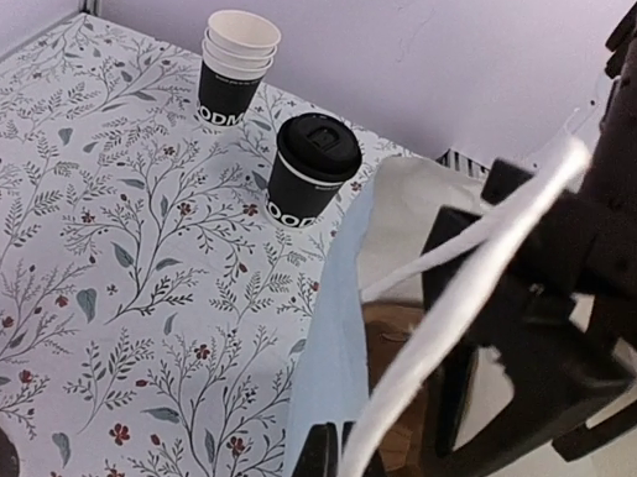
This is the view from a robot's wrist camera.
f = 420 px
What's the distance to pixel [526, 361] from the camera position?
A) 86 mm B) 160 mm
A
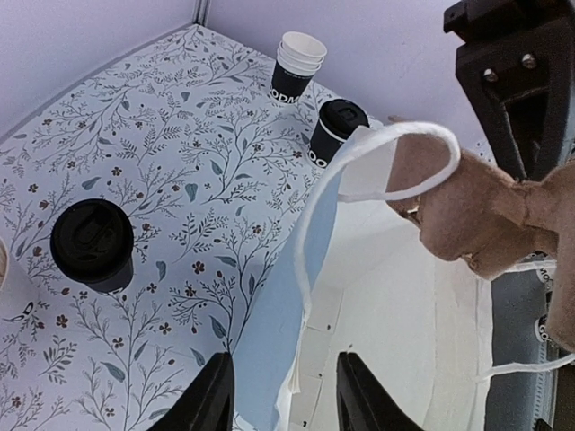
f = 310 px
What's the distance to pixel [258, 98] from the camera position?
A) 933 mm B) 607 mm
B
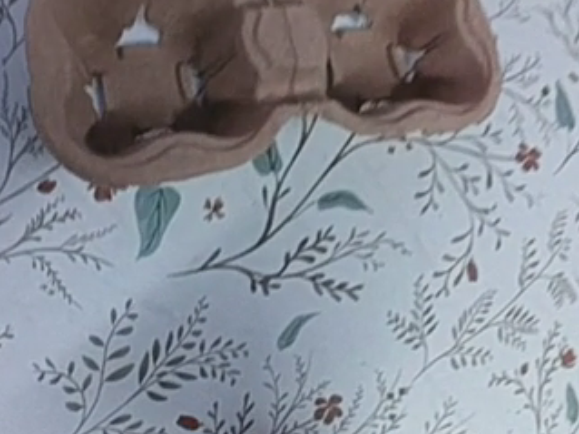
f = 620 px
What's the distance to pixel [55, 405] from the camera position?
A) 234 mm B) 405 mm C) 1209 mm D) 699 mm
A
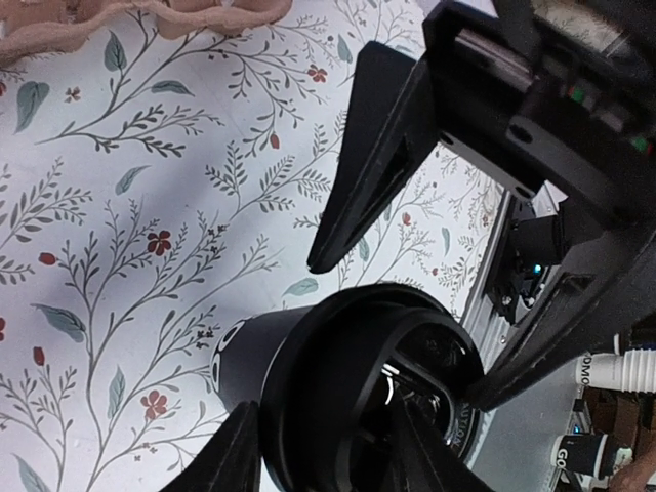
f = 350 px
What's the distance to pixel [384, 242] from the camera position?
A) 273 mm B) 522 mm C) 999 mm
A
